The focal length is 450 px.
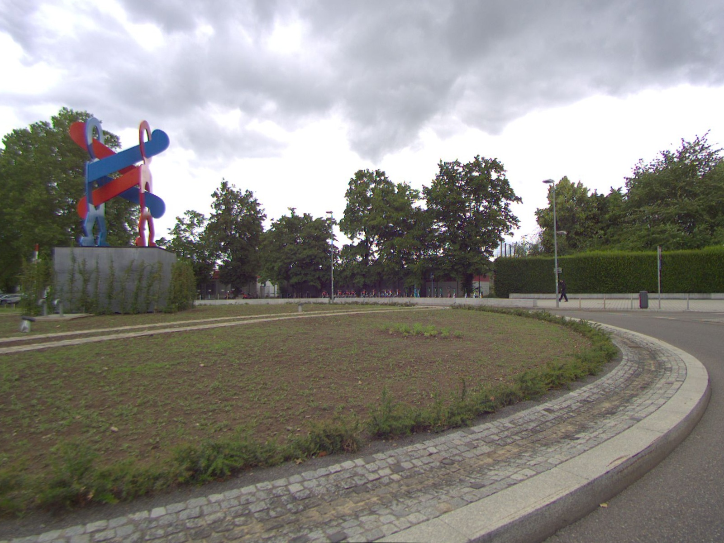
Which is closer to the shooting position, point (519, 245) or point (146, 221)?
point (146, 221)

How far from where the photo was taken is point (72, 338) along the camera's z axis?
867cm

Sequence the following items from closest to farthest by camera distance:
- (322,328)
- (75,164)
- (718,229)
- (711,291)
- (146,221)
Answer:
(322,328), (146,221), (711,291), (718,229), (75,164)

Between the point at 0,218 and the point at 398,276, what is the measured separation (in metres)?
43.9

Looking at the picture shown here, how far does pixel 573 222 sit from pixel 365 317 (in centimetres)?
4628

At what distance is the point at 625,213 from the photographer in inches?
1665

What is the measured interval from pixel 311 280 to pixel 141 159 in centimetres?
3723

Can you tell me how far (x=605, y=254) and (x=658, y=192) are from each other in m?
9.57

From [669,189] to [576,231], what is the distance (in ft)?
34.3

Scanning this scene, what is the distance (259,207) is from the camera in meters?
64.8

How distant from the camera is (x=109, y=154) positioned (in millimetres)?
17473

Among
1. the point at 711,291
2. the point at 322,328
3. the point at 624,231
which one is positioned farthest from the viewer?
the point at 624,231

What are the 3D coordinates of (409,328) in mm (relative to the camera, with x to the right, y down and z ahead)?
(1218, 1376, 11225)

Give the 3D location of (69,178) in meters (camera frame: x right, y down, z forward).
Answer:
(-30.02, -9.17, 46.90)

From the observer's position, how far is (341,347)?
8.33 metres

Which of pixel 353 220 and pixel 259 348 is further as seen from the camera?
pixel 353 220

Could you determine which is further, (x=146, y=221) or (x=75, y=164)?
(x=75, y=164)

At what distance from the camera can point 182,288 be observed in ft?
58.4

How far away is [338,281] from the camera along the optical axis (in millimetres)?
54771

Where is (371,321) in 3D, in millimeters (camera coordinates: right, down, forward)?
(287, 1380, 12939)

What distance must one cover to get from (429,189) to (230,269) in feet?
104

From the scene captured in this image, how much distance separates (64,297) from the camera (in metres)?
16.1

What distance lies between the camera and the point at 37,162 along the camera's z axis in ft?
162
